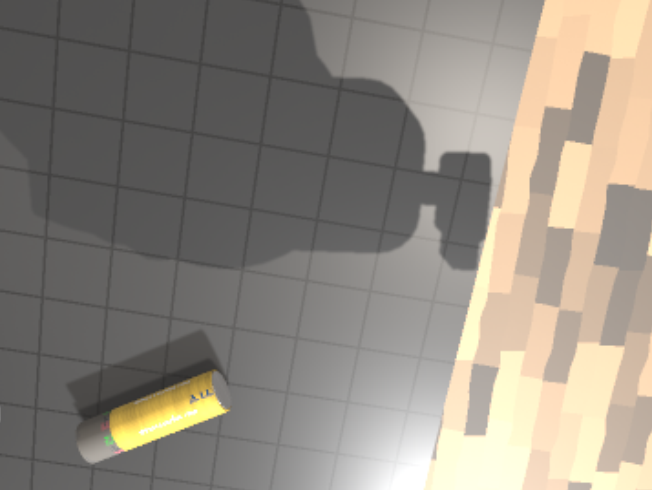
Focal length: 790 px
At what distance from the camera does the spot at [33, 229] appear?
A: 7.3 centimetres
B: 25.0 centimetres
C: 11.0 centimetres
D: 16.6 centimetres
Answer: B
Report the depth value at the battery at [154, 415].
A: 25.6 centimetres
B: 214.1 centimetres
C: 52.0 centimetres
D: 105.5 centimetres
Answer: A
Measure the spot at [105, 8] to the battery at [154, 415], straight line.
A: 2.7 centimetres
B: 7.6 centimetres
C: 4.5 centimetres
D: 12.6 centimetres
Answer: D
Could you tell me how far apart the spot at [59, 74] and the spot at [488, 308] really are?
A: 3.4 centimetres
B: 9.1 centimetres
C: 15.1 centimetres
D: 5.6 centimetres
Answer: C
